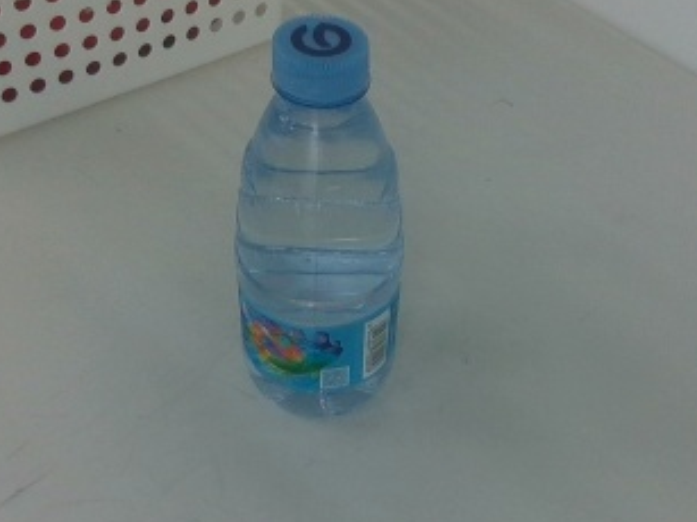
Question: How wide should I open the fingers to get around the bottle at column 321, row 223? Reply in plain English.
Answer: The span of the bottle at column 321, row 223 from edge to edge is 58 mm.

